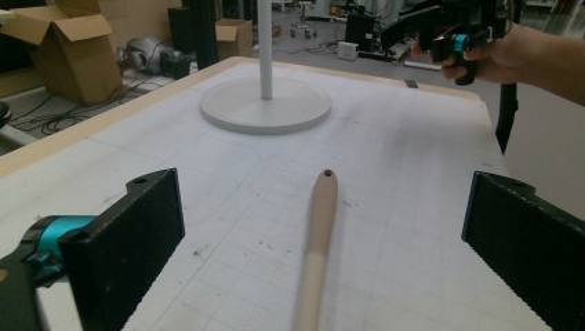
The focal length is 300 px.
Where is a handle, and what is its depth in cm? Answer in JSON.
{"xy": [318, 242], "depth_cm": 23.5}
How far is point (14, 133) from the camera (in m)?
1.50
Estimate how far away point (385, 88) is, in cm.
58.6
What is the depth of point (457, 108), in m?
0.52
